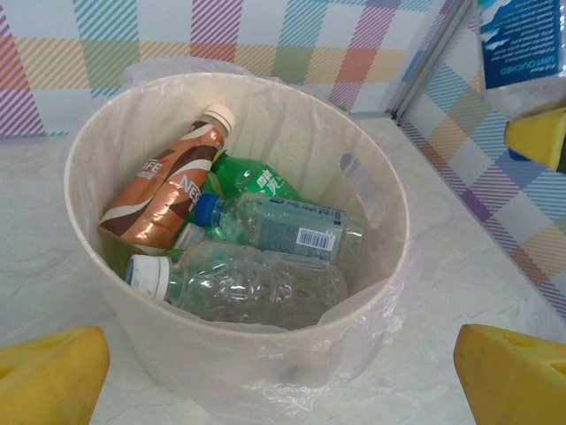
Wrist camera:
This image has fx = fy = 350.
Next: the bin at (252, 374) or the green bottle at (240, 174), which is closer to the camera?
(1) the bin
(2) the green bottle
(1) the bin

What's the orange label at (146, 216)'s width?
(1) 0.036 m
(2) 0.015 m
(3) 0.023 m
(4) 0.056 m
(4) 0.056 m

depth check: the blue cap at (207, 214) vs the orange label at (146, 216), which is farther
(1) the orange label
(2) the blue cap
(2) the blue cap

